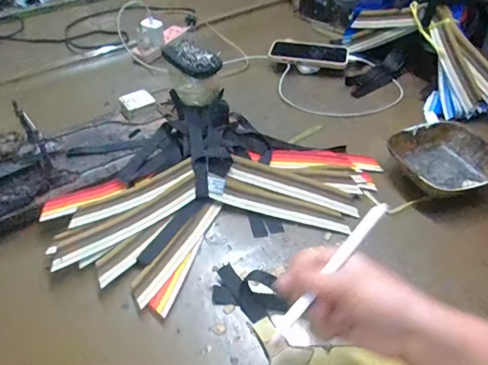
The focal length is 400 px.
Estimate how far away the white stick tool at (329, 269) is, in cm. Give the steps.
Opposite edges: (384, 203), (271, 341)
Physical size across the view: about 13.6 cm
Apparent size = sqrt((384 - 271)^2 + (341 - 203)^2) = 178 px
Depth = focal length * physical size / apparent size = 400 * 13.6 / 178 = 30.6 cm
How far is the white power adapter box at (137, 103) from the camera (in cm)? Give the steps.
Opposite edges: (119, 104), (155, 104)
Physical size across the view: about 5.8 cm
Apparent size = 155 - 119 = 36 px
Depth = focal length * physical size / apparent size = 400 * 5.8 / 36 = 64.4 cm
